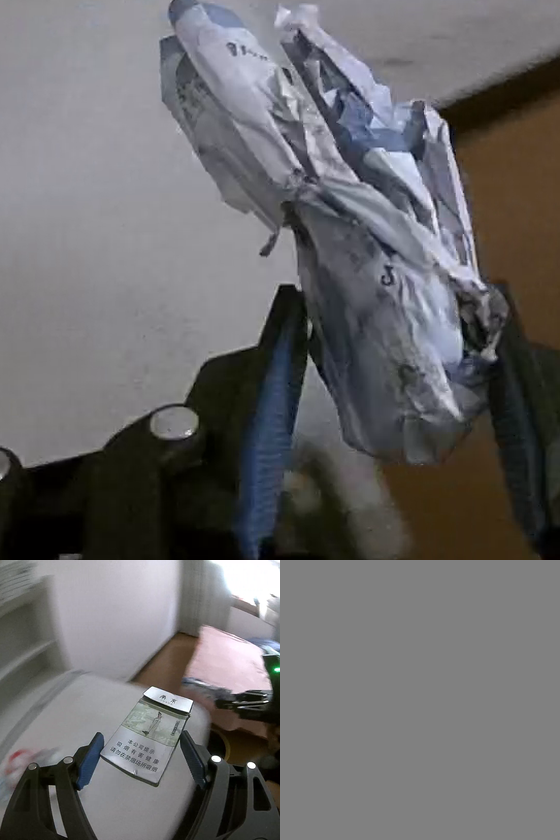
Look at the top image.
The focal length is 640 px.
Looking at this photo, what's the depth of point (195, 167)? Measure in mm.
about 230 millimetres
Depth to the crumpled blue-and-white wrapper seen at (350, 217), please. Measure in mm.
about 112 millimetres
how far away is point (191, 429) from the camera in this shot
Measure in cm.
about 8.6 centimetres
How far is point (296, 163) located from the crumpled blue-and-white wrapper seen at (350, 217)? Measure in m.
about 0.018 metres
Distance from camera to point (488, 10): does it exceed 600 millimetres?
yes
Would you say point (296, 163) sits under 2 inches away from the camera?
no
